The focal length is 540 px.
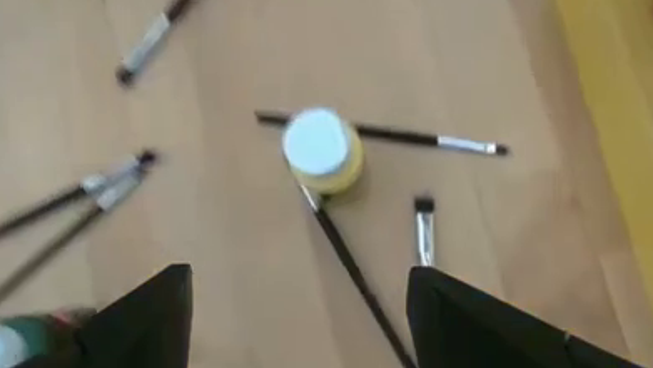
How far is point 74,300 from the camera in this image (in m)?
0.325

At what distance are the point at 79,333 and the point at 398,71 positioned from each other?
274mm

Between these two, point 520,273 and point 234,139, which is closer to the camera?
point 520,273

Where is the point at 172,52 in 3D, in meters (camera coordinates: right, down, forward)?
(-0.099, -0.084, 0.339)

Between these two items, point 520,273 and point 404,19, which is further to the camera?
point 404,19

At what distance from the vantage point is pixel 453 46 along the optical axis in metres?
0.317

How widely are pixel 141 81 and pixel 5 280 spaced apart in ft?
0.524

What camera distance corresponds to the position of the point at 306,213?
1.031 feet

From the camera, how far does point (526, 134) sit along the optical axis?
0.306 m

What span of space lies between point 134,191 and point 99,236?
0.037 m

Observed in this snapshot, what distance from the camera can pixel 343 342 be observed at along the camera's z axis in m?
0.302

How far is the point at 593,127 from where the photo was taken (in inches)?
11.89

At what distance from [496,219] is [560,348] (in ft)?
0.769

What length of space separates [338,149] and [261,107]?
12.3cm

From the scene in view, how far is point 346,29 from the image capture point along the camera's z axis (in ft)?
1.072

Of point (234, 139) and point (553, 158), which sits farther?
point (234, 139)

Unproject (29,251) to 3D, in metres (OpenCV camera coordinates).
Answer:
(-0.196, 0.044, 0.333)

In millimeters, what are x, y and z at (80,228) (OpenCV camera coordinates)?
(-158, 28, 331)

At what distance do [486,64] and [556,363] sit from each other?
26.5cm

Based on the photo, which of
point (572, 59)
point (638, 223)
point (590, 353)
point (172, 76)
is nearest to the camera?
point (590, 353)

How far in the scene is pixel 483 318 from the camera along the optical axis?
0.273 feet

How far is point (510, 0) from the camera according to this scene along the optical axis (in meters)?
0.317

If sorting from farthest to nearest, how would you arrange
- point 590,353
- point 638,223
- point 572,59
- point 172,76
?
point 172,76 > point 572,59 > point 638,223 > point 590,353
